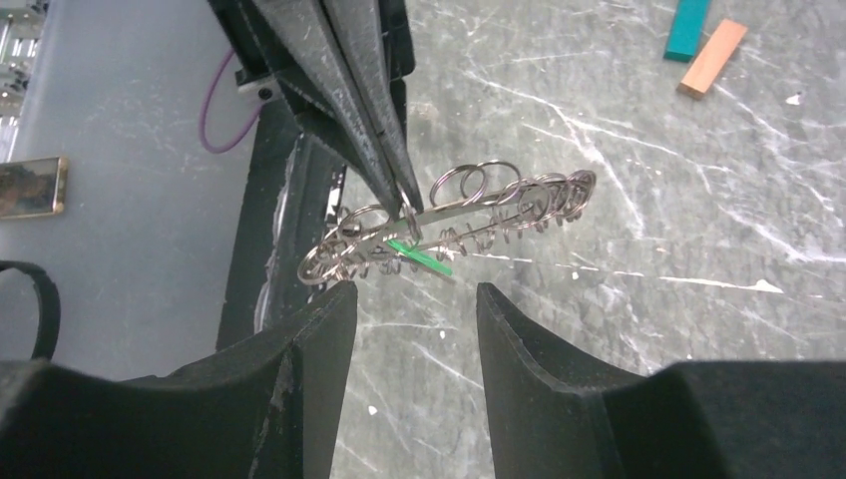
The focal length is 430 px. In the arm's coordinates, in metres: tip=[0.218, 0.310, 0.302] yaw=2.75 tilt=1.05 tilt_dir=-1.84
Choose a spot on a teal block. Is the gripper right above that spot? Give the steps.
Teal block: pixel (685, 32)
Going straight down, the gripper lands at: (489, 304)
Error right in the picture ≈ 0.199 m
Error up in the picture ≈ 0.262 m
Picture right, in the arm's axes = (cos(yaw), sin(yaw)) = (cos(2.75), sin(2.75)) = (-0.924, 0.382)
Picture up, in the arm's axes = (-sin(yaw), cos(yaw)) = (-0.382, -0.924)
Move = error right · picture right + error up · picture up = 0.199 · (-0.924, 0.382) + 0.262 · (-0.382, -0.924) = (-0.284, -0.166) m
Goal = tip + move = (0.218, 0.310) + (-0.284, -0.166) = (-0.066, 0.144) m
Length of the move = √((-0.284)² + (-0.166)²) = 0.329 m
Lined up (within 0.02 m)? 0.329 ≥ 0.02, so no
